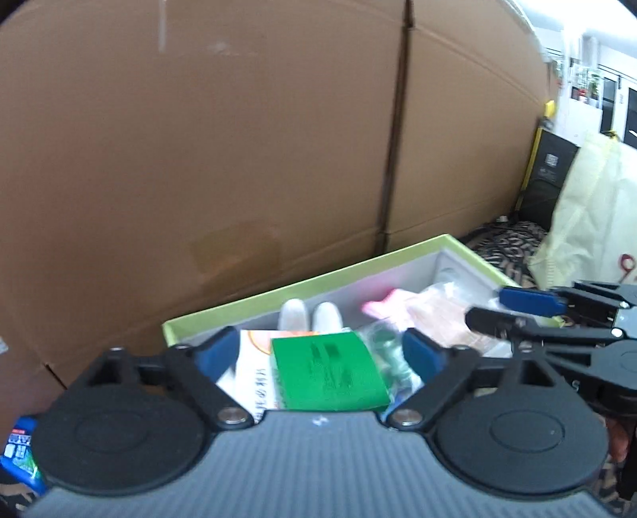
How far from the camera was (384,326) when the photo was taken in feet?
0.742

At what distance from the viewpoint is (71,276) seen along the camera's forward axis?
12.9cm

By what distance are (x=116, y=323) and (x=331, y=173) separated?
0.638 ft

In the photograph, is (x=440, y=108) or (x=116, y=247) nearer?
(x=116, y=247)

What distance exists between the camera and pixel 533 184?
0.560 metres

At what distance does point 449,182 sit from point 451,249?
0.115 m

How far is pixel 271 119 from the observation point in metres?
0.173

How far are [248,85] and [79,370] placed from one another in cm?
22.6

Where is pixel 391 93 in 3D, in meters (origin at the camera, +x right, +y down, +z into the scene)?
(0.063, -0.144, 0.225)

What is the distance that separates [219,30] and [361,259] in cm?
25.0

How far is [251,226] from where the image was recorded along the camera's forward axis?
8.04 inches

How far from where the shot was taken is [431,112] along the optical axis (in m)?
0.266

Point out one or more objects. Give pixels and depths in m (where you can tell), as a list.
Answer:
- lime-green open box (303, 286): 0.226 m
- tall cardboard wall (239, 140): 0.167 m
- green carton (329, 373): 0.165 m
- pale yellow bag (589, 223)
- blue box (20, 454)

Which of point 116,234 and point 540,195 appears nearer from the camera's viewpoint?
point 116,234

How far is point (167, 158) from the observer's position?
144mm

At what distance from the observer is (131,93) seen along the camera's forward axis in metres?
0.112

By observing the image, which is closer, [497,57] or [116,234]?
[116,234]

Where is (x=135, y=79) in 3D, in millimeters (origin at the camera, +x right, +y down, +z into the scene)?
(-94, -91, 109)
